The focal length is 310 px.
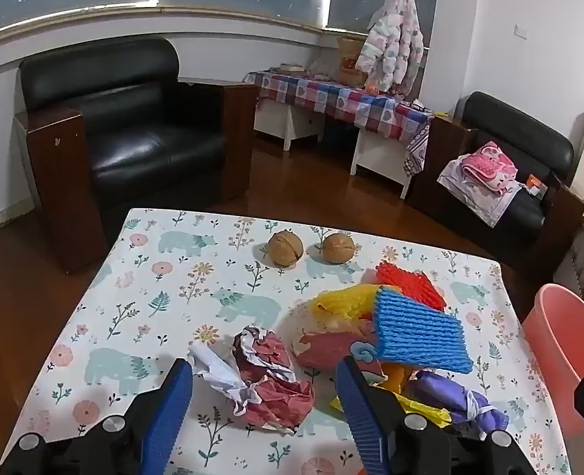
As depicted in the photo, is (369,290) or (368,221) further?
(368,221)

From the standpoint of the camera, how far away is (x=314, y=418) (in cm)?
19.5

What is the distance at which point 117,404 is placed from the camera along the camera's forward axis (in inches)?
6.79

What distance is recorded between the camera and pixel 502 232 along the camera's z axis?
130.2cm

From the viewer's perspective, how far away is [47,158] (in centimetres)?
65.3

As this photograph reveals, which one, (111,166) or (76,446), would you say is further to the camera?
(111,166)

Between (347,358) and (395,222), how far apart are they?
1.480m

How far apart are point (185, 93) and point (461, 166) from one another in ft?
4.300

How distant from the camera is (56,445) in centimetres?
5.1

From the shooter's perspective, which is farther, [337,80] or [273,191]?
[337,80]

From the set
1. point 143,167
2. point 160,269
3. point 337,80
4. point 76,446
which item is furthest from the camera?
point 337,80

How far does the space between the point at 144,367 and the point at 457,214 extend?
1.612 meters

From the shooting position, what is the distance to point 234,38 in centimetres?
172.6

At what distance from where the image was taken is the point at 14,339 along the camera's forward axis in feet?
2.076

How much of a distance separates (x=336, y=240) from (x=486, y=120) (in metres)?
1.887

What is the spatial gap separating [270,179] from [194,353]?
1562 millimetres

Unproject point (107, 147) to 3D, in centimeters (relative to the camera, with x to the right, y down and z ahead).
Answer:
(-66.8, -36.3, 96.8)

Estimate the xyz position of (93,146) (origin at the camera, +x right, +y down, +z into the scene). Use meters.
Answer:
(-0.731, -0.376, 0.959)

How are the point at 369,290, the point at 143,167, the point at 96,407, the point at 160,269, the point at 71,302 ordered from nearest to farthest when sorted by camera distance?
1. the point at 96,407
2. the point at 369,290
3. the point at 160,269
4. the point at 71,302
5. the point at 143,167

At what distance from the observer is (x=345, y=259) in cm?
33.7

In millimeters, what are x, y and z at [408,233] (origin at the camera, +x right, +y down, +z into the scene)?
(568, -34, 1437)

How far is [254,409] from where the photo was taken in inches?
6.34

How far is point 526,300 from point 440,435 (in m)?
1.529
